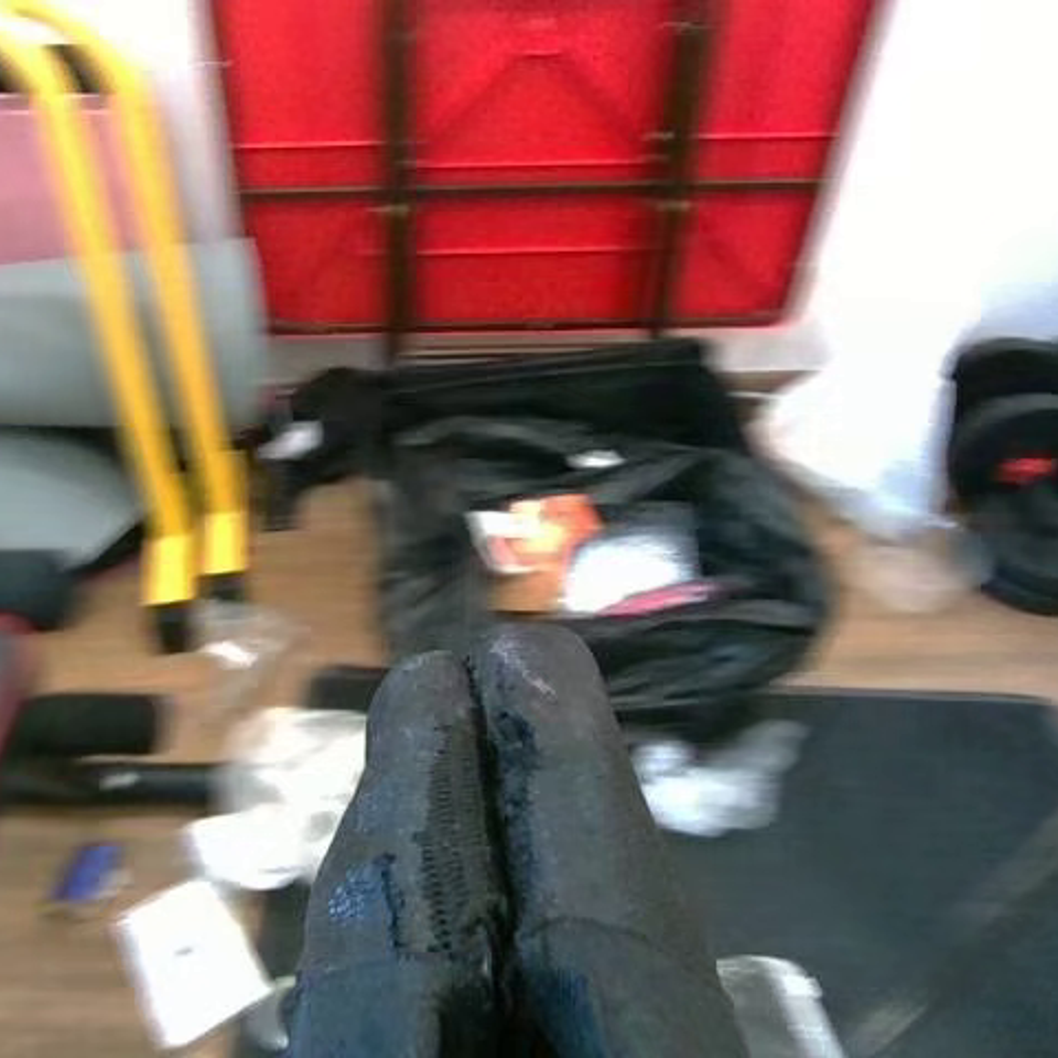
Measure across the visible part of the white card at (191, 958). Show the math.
Physical size ≈ 11.1 cm
Edges: (135, 987), (244, 933)
Apparent size = √((244 − 135)² + (987 − 933)²) = 122 px
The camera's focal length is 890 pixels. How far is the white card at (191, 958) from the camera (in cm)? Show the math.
Depth = focal length × physical size ÷ apparent size = 890 × 11.1 ÷ 122 = 81.0 cm
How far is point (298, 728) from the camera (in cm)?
103.4
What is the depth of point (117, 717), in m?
0.803
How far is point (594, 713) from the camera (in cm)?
8.0
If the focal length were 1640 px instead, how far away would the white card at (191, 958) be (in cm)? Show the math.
Depth = focal length × physical size ÷ apparent size = 1640 × 11.1 ÷ 122 = 149.2 cm
